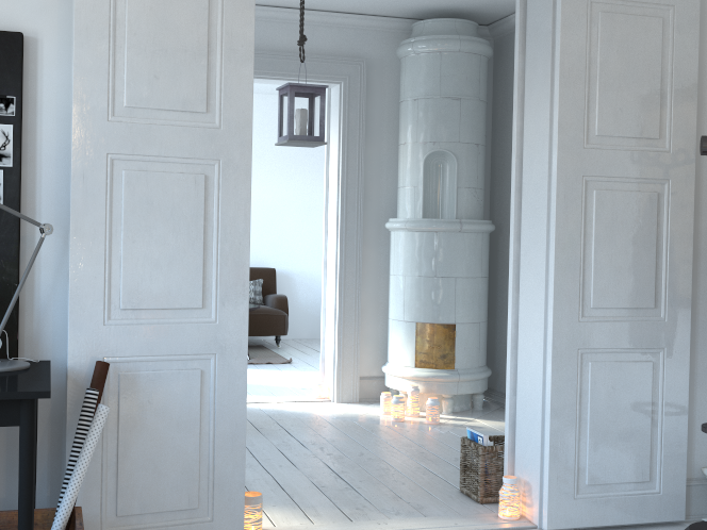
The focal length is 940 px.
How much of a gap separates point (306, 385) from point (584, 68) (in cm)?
433

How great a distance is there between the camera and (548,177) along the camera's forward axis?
3994 millimetres

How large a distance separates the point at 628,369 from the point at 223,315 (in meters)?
1.75

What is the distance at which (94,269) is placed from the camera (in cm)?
327

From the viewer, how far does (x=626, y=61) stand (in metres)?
3.98

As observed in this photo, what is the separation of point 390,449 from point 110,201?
2714 millimetres

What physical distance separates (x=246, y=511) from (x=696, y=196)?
7.76ft

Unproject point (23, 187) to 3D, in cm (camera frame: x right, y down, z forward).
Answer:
(-118, -28, 334)

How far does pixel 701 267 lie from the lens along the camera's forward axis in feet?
13.9

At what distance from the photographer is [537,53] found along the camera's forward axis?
408 cm

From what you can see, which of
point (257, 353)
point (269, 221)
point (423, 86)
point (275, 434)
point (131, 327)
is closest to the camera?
point (131, 327)

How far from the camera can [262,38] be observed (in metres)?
6.65

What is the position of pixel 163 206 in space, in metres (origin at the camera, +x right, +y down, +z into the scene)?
(-0.68, -0.21, 3.37)

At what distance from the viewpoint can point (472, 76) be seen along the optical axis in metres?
6.55

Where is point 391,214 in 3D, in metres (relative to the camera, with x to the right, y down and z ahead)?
(0.28, -0.38, 7.00)

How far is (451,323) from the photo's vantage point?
6.50 metres

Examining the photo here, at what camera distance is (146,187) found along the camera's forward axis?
334 cm

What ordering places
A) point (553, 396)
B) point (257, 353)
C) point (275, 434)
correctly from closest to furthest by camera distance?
1. point (553, 396)
2. point (275, 434)
3. point (257, 353)

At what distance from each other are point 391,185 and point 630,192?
313cm

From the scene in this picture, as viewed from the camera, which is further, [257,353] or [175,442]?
[257,353]

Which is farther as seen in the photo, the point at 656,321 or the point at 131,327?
the point at 656,321

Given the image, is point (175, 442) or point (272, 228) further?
point (272, 228)

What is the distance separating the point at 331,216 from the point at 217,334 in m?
3.56
